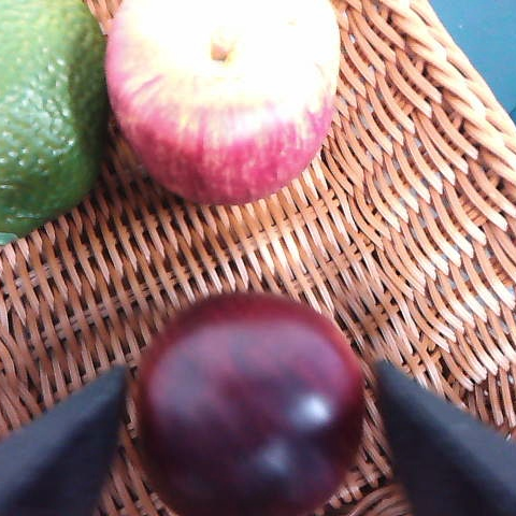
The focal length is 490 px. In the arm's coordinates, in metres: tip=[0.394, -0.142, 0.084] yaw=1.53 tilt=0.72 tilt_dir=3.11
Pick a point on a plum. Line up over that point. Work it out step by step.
Plum: pixel (251, 413)
Where the gripper would land: (257, 375)
Gap right in the image ≈ -0.002 m
Gap up in the image ≈ -0.010 m
Image right, in the arm's axes = (cos(yaw), sin(yaw)) = (cos(1.53), sin(1.53)) = (0.041, 0.999)
Image up, in the arm's axes = (-sin(yaw), cos(yaw)) = (-0.999, 0.041)
Move = gap right × image right + gap up × image up = -0.002 × (0.041, 0.999) + (-0.010) × (-0.999, 0.041) = (0.010, -0.002) m
Goal = tip + move = (0.394, -0.142) + (0.010, -0.002) = (0.404, -0.144) m
Length of the move = √(0.010² + (-0.002)²) = 0.010 m
Lined up before moving (within 0.02 m)? 0.010 < 0.02, so yes
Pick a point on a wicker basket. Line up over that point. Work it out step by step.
Wicker basket: pixel (439, 270)
Where the gripper would land: (257, 375)
Gap right in the image ≈ 0.061 m
Gap up in the image ≈ 0.037 m
Image right, in the arm's axes = (cos(yaw), sin(yaw)) = (cos(1.53), sin(1.53)) = (0.041, 0.999)
Image up, in the arm's axes = (-sin(yaw), cos(yaw)) = (-0.999, 0.041)
Move = gap right × image right + gap up × image up = 0.061 × (0.041, 0.999) + 0.037 × (-0.999, 0.041) = (-0.034, 0.062) m
Goal = tip + move = (0.394, -0.142) + (-0.034, 0.062) = (0.360, -0.080) m
Length of the move = √((-0.034)² + 0.062²) = 0.071 m
Lined up before moving (within 0.02 m)? 0.071 ≥ 0.02, so no
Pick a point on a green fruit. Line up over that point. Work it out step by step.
Green fruit: pixel (10, 113)
Where the gripper would land: (257, 375)
Gap right in the image ≈ -0.068 m
Gap up in the image ≈ 0.070 m
Image right, in the arm's axes = (cos(yaw), sin(yaw)) = (cos(1.53), sin(1.53)) = (0.041, 0.999)
Image up, in the arm's axes = (-sin(yaw), cos(yaw)) = (-0.999, 0.041)
Move = gap right × image right + gap up × image up = -0.068 × (0.041, 0.999) + 0.070 × (-0.999, 0.041) = (-0.073, -0.065) m
Goal = tip + move = (0.394, -0.142) + (-0.073, -0.065) = (0.321, -0.207) m
Length of the move = √((-0.073)² + (-0.065)²) = 0.098 m
Lined up before moving (within 0.02 m)? 0.098 ≥ 0.02, so no
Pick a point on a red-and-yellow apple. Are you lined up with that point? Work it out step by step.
Red-and-yellow apple: pixel (225, 97)
Where the gripper would land: (257, 375)
Gap right in the image ≈ -0.008 m
Gap up in the image ≈ 0.067 m
Image right, in the arm's axes = (cos(yaw), sin(yaw)) = (cos(1.53), sin(1.53)) = (0.041, 0.999)
Image up, in the arm's axes = (-sin(yaw), cos(yaw)) = (-0.999, 0.041)
Move = gap right × image right + gap up × image up = -0.008 × (0.041, 0.999) + 0.067 × (-0.999, 0.041) = (-0.067, -0.005) m
Goal = tip + move = (0.394, -0.142) + (-0.067, -0.005) = (0.327, -0.147) m
Length of the move = √((-0.067)² + (-0.005)²) = 0.067 m
Lined up (within 0.02 m)? 0.067 ≥ 0.02, so no
